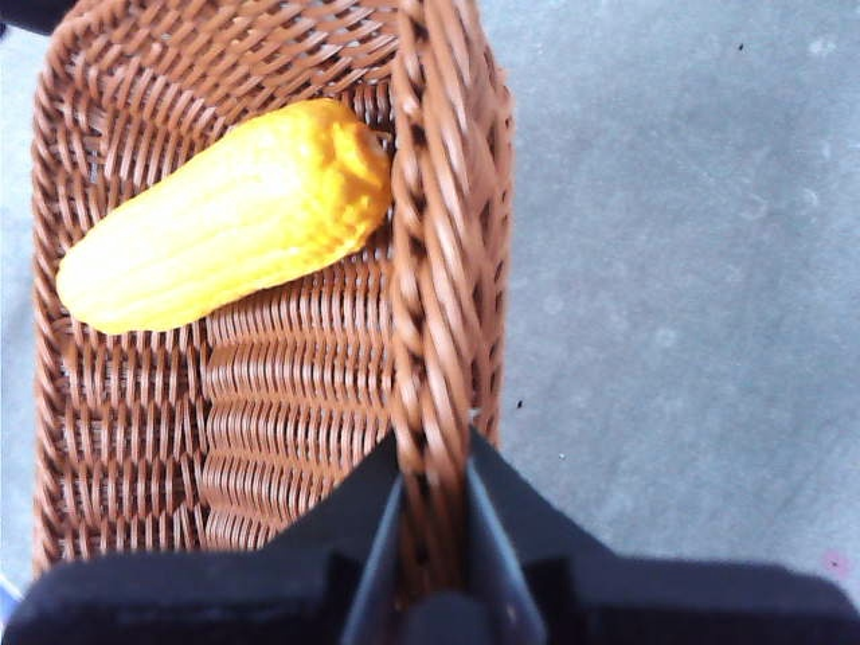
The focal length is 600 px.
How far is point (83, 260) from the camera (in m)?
0.198
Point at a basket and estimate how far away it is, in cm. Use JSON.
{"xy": [198, 436], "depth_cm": 23.2}
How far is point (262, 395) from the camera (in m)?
0.209
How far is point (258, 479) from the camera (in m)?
0.204
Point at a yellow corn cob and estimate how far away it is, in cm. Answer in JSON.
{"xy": [288, 195], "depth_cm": 15.1}
